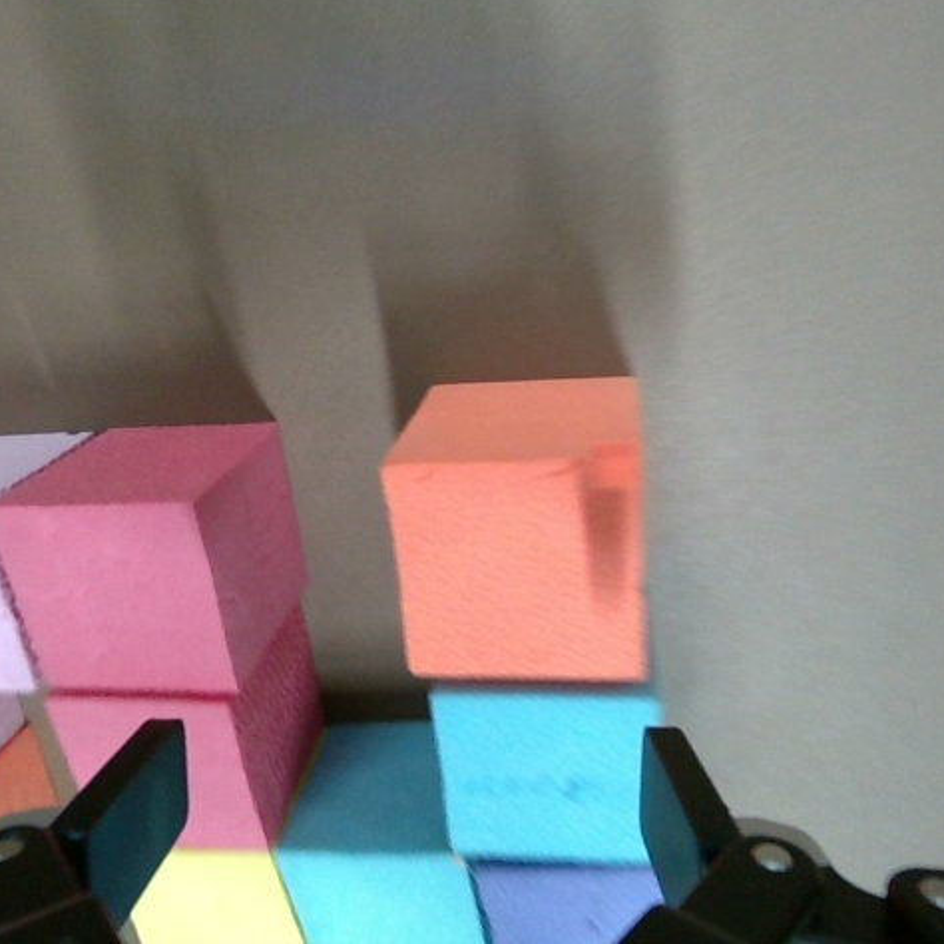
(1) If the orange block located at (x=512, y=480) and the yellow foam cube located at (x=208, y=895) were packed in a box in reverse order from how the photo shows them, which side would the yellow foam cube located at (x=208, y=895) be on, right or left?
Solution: right
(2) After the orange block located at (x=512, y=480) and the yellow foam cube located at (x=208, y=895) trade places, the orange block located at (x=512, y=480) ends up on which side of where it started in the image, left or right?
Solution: left
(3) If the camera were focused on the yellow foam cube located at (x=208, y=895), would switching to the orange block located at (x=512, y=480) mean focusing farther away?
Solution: no
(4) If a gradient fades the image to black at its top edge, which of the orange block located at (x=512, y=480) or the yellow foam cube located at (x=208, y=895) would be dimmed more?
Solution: the orange block
